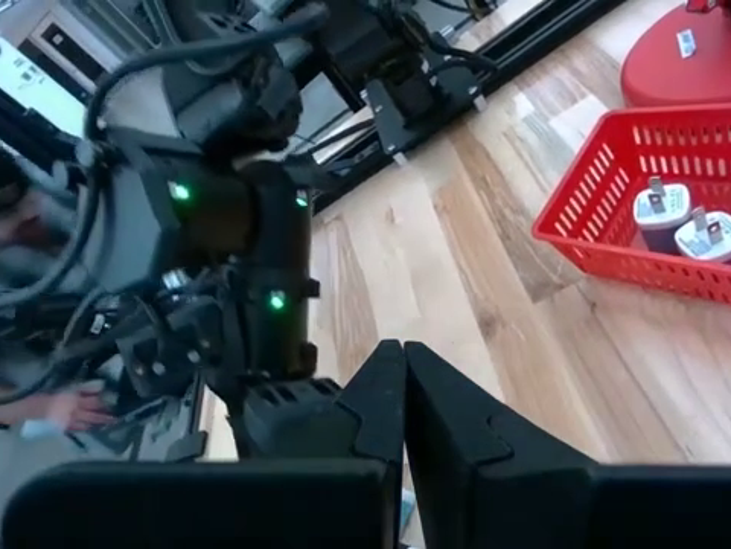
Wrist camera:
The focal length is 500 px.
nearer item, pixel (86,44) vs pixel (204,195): Pixel (204,195).
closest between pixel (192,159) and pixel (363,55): Pixel (192,159).
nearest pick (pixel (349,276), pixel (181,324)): Pixel (181,324).
